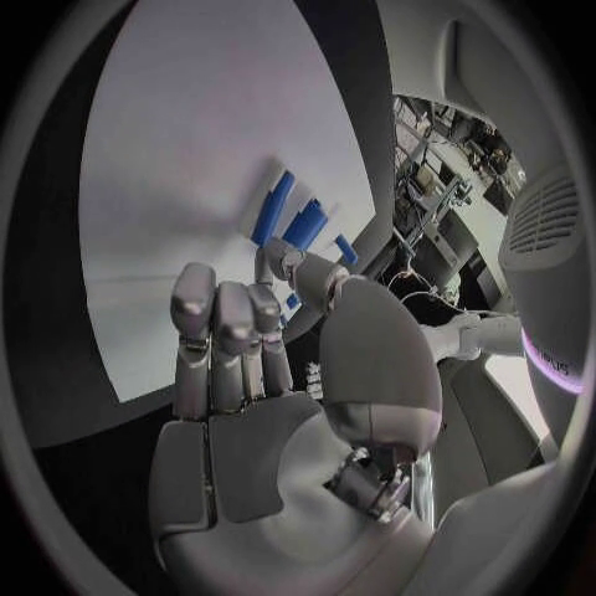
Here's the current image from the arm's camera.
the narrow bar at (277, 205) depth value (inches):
4.7
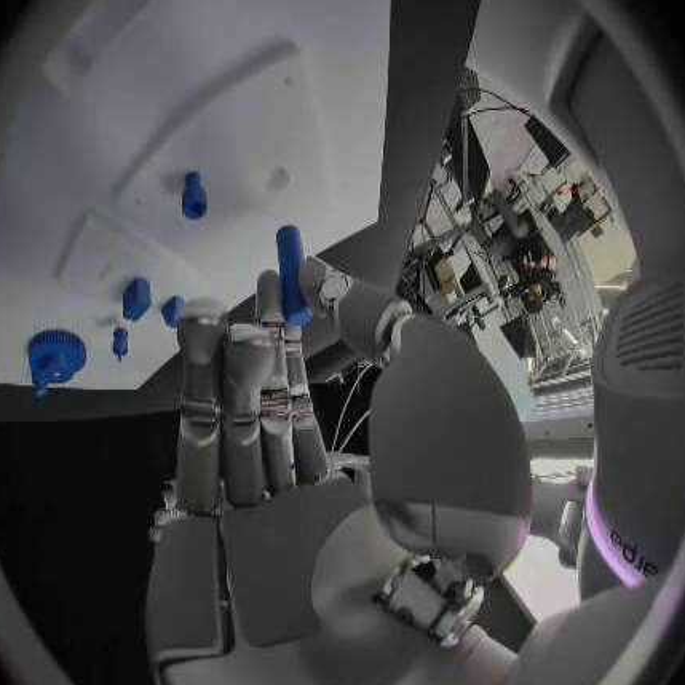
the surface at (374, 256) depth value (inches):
11.5
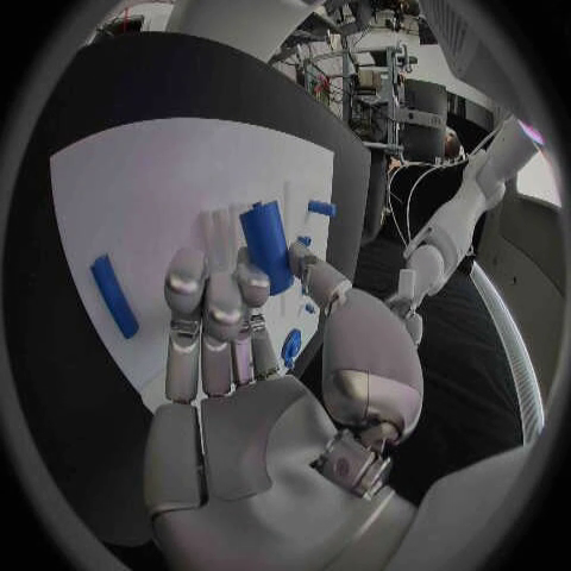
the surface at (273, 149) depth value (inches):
6.3
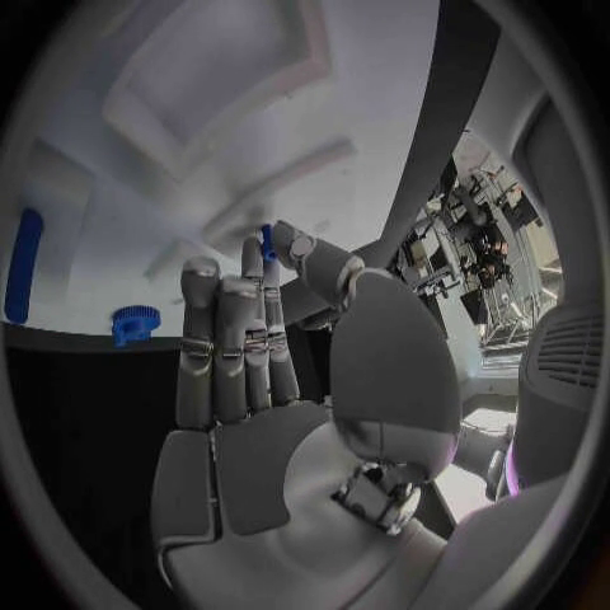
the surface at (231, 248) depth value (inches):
5.1
